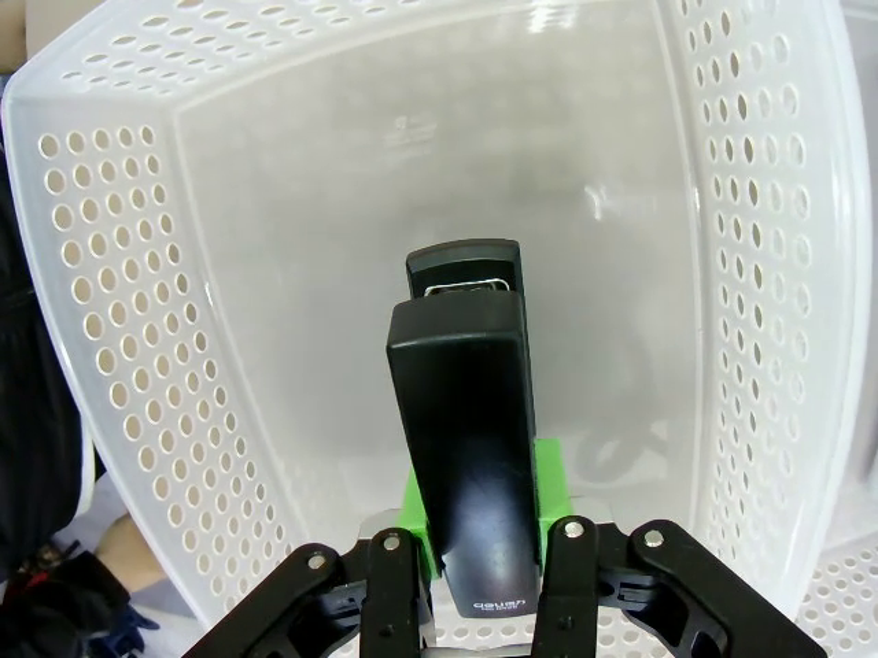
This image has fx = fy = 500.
### From where this photo was taken, how far away is the black stapler? (Unit: centimeters)
10.6

### Teleop here, how wide is the black stapler so I can set the jaws? (Unit: centimeters)
2.7

